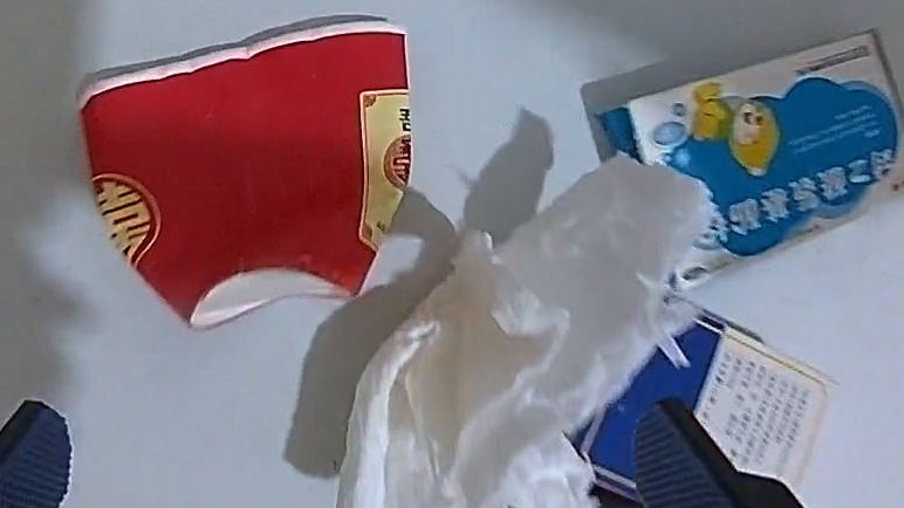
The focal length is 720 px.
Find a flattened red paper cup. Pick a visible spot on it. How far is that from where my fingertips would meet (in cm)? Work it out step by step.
Where the fingertips would meet: pixel (348, 391), depth ≈ 13.1 cm
Flattened red paper cup: pixel (250, 179), depth ≈ 19.9 cm
Ahead = object depth − fingertip depth = 19.9 − 13.1 = 6.8 cm
Right of the fingertips ≈ -2.8 cm
Down from the fingertips ≈ -4.2 cm
Total distance = √(ahead² + right² + down²) = √(6.8² + (-2.8)² + (-4.2)²) = 8.5 cm
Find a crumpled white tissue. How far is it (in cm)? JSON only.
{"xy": [506, 354], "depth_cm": 17.1}
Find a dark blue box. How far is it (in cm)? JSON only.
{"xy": [719, 400], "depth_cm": 18.9}
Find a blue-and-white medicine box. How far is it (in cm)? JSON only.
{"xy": [764, 153], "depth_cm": 20.0}
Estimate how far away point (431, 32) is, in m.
0.221
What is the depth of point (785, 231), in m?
0.200
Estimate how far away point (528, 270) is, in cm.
18.3
